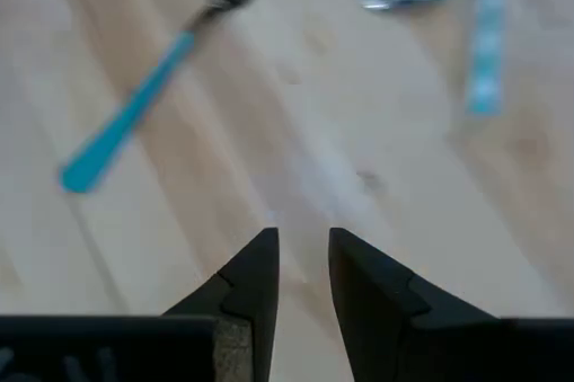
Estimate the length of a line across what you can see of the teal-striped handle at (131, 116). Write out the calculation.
Actual span: about 10.9 cm
Edge pixels: (68, 189), (193, 47)
Apparent span = sqrt((193 - 68)^2 + (189 - 47)^2) = 189 px
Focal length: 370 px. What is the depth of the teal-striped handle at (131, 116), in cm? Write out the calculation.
Distance = focal length * actual span / apparent span = 370 * 10.9 / 189 = 21.3 cm
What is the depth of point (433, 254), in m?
0.194
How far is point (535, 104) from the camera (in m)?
0.213
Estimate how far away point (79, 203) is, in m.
0.199
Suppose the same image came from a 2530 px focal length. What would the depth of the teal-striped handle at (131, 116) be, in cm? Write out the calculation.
Distance = focal length * actual span / apparent span = 2530 * 10.9 / 189 = 145.9 cm
